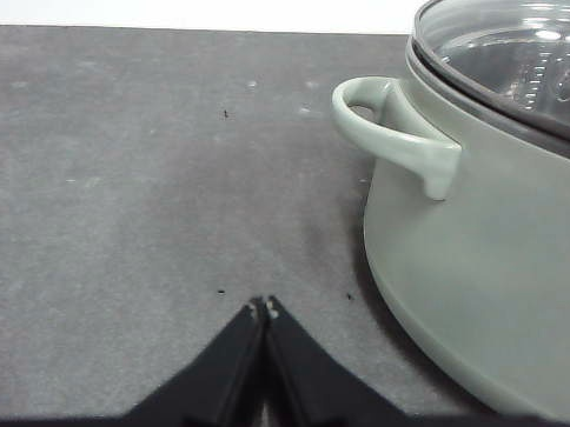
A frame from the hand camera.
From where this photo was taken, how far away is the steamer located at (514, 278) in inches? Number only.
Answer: 7.9
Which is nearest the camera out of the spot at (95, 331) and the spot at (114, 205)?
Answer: spot at (95, 331)
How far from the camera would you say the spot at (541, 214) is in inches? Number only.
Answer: 7.3
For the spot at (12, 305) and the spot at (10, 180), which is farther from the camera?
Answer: spot at (10, 180)
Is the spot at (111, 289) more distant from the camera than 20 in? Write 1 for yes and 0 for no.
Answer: 0
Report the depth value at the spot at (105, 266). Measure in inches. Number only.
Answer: 12.5
